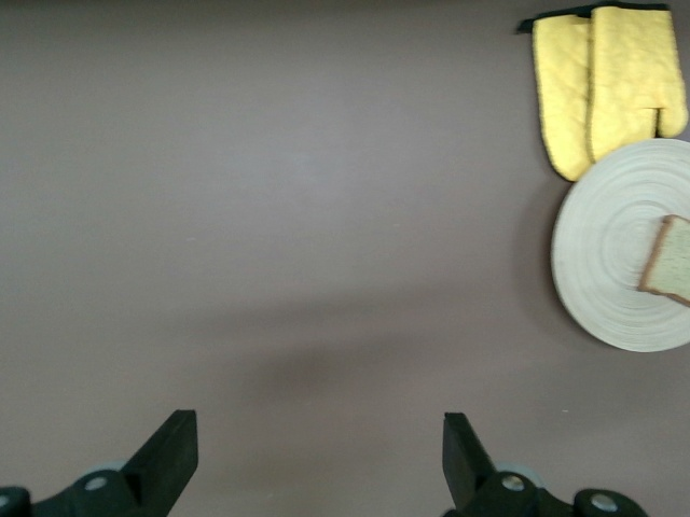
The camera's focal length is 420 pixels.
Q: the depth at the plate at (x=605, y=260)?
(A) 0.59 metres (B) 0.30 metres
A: (A)
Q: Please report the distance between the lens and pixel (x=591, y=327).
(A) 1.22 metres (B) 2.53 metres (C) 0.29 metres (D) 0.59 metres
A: (D)
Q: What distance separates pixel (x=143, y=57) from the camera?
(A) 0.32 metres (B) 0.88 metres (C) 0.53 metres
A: (C)
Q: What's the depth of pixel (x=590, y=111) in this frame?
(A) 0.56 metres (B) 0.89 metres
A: (A)
